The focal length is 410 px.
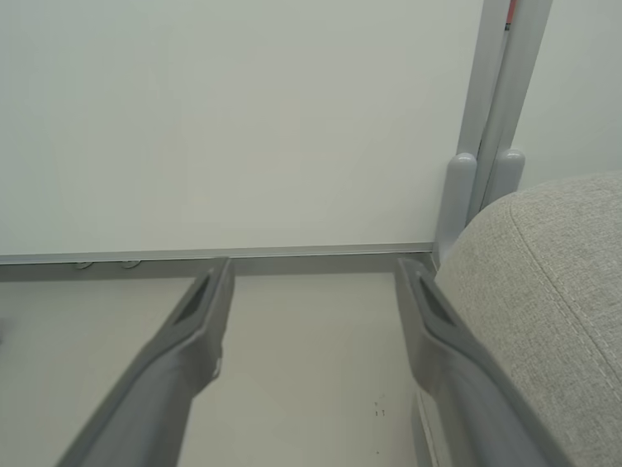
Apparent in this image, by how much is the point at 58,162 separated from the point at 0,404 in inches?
13.72

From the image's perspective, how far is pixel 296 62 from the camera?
0.497m

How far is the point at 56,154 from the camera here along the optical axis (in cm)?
56.4

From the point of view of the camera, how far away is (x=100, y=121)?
535 mm

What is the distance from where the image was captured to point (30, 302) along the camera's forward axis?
694mm

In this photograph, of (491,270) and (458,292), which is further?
(458,292)

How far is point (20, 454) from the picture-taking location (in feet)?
1.587

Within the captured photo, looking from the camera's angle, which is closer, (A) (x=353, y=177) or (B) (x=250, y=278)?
(A) (x=353, y=177)

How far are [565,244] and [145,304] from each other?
622 mm

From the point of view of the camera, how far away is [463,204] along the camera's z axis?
0.604m

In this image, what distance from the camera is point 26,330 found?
64.2cm

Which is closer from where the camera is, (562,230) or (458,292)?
(562,230)

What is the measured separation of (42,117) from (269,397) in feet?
1.590

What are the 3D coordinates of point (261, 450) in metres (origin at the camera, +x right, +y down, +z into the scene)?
(-0.060, 0.262, 0.484)

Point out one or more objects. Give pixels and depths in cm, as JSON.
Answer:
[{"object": "white wall panel", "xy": [142, 88], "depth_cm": 51.2}]

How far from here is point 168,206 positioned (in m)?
0.618

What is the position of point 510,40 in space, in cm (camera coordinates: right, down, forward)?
(24.0, -23.3, 49.1)

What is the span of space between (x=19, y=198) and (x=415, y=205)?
2.000 ft
